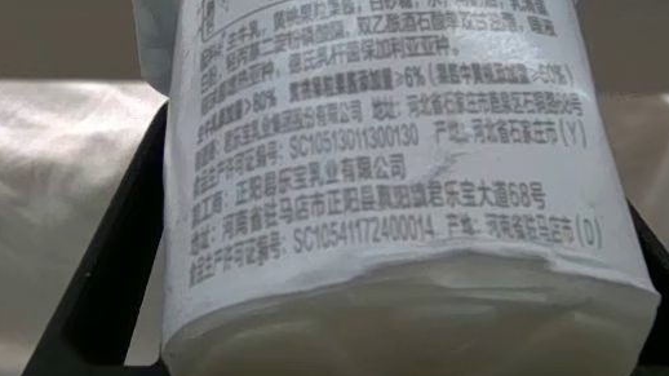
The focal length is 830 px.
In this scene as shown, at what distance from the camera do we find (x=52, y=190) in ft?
2.431

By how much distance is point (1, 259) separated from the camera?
77.4cm

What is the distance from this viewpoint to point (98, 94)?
75.8 cm

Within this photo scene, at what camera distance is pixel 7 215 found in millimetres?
750

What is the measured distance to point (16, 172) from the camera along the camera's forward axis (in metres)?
0.739

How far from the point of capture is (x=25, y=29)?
0.455 metres

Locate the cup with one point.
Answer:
[371, 104]

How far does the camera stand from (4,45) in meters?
0.466
